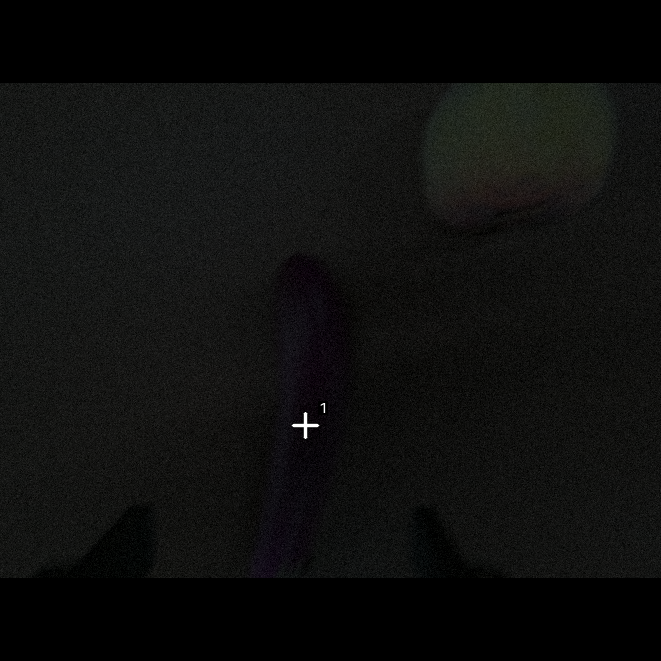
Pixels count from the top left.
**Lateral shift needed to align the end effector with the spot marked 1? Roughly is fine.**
7 mm to the right, roughly.

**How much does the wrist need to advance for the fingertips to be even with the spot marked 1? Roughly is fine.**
76 mm forward.

